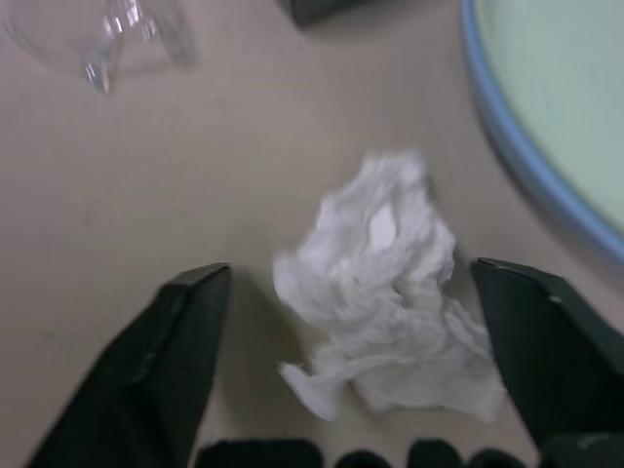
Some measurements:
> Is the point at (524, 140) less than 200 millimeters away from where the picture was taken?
Yes
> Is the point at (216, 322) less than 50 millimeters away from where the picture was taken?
No
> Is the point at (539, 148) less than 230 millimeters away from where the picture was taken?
Yes
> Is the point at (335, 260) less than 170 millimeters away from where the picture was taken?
Yes
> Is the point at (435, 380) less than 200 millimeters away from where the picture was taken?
Yes
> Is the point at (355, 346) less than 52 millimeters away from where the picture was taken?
No
